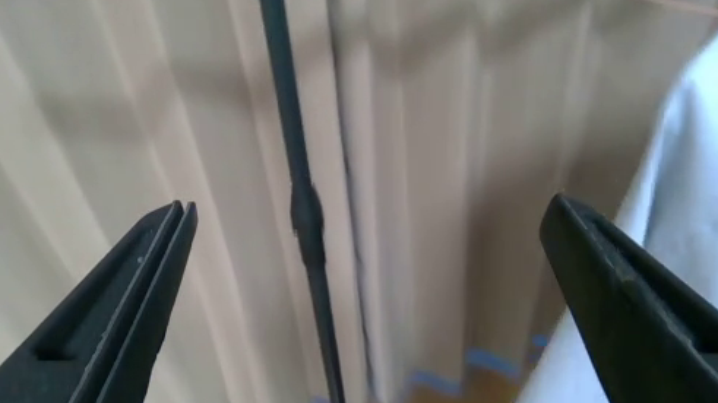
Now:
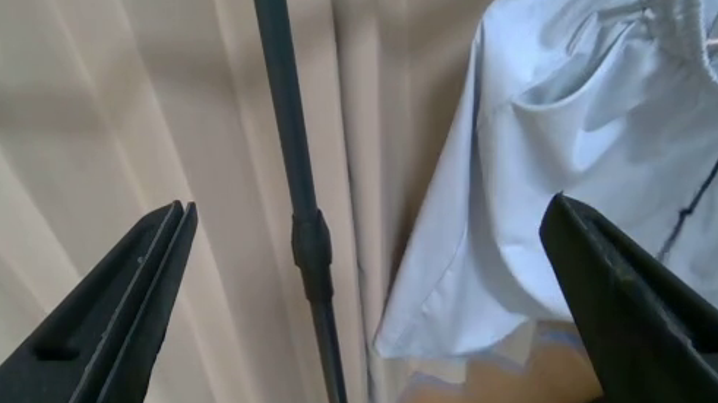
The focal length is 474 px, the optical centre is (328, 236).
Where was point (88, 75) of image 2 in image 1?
[129, 85]
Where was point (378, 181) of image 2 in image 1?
[372, 181]
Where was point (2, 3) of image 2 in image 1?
[66, 28]
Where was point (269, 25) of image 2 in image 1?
[275, 45]
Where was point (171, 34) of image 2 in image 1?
[198, 53]
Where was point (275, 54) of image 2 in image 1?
[279, 68]
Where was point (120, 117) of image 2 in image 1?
[153, 121]
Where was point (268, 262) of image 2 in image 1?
[276, 253]
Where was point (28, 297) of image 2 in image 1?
[68, 276]
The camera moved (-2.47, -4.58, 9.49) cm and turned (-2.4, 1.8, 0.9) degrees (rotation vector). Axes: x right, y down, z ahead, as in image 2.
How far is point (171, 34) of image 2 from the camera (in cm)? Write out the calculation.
Match in image 1: (198, 53)
Lens distortion: small
With the camera's turn undone = (198, 53) rotated by (2.4, -1.8, -0.9) degrees = (176, 30)
Disparity in x = 176 - 171 = 5 px, too small to triangulate
Depth by eye: about 50.7 cm
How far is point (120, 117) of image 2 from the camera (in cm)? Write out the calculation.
Match in image 1: (153, 121)
Lens distortion: small
With the camera's turn undone = (153, 121) rotated by (2.4, -1.8, -0.9) degrees = (132, 101)
Disparity in y = 101 - 117 = -16 px
Pixels from centre = 101 - 236 = -135 px
Depth = (focal length * move down - pixels from centre * move ahead) / disparity = (474 * (-4.58) - (-135) * 9.49) / (-16) = (-2170.92 - (-1281.15)) / (-16) = -889.77 / (-16) = 55.6 cm
